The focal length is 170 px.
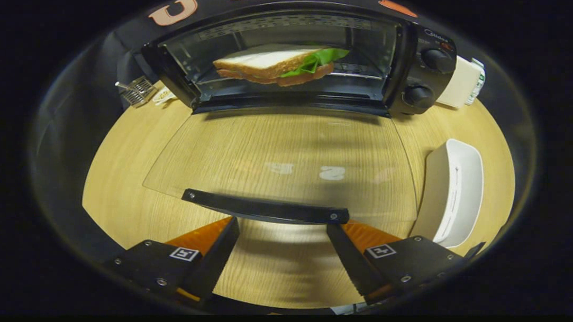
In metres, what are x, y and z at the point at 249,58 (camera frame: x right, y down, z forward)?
(-0.045, -0.147, 0.178)

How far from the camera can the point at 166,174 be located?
0.23 metres

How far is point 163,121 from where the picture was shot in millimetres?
306

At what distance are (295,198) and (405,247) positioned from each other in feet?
0.42

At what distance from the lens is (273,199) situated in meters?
0.19

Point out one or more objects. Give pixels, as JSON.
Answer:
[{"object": "white box", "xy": [463, 83]}, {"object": "small wire rack", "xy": [137, 91]}, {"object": "white rectangular dish", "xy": [455, 195]}, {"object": "black toaster oven", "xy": [417, 69]}]

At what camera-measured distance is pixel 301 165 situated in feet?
0.65

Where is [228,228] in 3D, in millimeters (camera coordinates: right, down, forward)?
(-46, 62, 124)

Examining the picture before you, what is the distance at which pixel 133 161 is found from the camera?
0.28 meters

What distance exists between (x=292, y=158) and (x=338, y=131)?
69 millimetres

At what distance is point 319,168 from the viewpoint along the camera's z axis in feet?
0.63

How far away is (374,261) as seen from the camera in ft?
0.21

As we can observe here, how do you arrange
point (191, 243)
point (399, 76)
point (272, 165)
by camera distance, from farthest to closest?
point (272, 165)
point (399, 76)
point (191, 243)

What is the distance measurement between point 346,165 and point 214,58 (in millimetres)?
311

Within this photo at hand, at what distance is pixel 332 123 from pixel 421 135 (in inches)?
5.14

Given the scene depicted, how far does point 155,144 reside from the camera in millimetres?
282

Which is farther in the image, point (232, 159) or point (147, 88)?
point (147, 88)

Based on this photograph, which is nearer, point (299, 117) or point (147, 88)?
point (299, 117)
